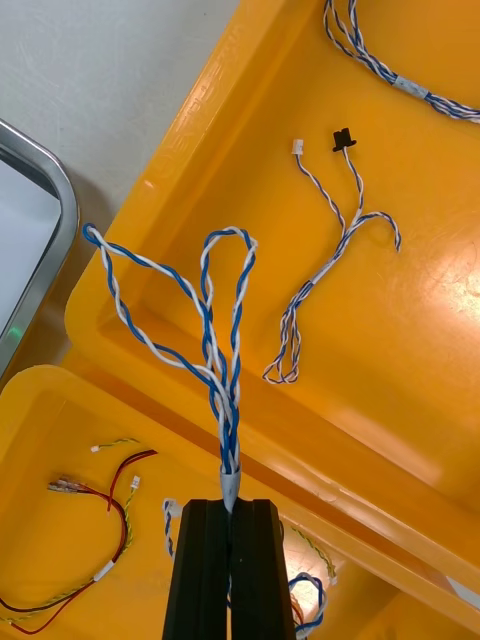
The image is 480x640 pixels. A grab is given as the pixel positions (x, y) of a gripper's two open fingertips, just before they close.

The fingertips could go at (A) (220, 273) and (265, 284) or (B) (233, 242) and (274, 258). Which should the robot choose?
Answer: A

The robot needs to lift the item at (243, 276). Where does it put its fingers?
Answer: [[220, 273], [265, 284]]

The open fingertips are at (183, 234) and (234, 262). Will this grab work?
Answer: Yes

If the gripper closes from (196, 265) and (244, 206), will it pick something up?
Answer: Yes

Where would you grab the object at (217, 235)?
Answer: [[182, 277], [261, 194]]

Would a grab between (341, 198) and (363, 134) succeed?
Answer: No

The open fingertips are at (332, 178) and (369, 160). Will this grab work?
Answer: Yes

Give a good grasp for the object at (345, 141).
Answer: [[322, 180], [382, 153]]

